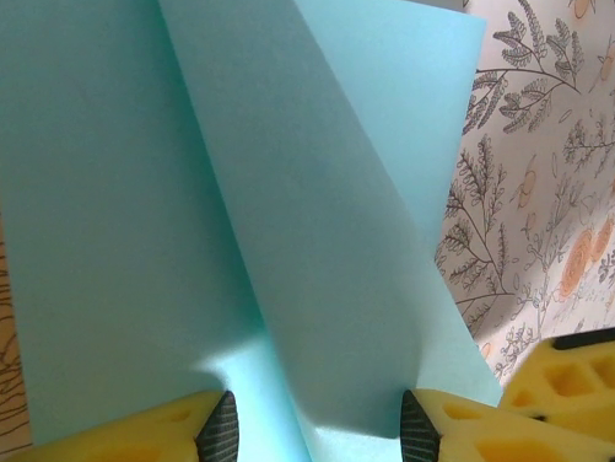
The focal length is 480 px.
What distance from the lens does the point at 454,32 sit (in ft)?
0.354

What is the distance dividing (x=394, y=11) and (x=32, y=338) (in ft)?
0.273

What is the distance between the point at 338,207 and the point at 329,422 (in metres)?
0.047

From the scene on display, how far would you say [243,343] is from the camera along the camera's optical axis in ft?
0.300

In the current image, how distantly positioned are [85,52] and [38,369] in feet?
0.140

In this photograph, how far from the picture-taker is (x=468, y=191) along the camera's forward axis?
0.138 meters

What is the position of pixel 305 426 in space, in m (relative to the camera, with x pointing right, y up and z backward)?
(-0.001, -0.041, -0.100)

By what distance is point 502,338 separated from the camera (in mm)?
202

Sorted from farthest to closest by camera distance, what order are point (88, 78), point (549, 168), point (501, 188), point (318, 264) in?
point (549, 168)
point (501, 188)
point (318, 264)
point (88, 78)

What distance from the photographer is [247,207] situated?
0.076 m

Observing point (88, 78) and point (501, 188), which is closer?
point (88, 78)

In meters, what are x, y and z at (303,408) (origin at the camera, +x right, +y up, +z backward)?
(-0.001, -0.036, -0.096)

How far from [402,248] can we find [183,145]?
4.3 cm

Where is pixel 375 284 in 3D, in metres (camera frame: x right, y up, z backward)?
(0.012, -0.010, -0.089)

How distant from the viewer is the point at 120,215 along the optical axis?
6.7 centimetres

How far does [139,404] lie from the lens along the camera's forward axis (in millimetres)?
79

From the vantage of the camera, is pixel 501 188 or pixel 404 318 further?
pixel 501 188

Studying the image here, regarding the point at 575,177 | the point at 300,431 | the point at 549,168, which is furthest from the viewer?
the point at 575,177

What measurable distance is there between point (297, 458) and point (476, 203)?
8.8 centimetres

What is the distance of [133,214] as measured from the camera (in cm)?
6.8

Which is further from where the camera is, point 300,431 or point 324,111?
point 300,431

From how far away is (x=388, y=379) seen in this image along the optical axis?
0.321 feet

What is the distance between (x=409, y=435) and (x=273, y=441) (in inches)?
1.31
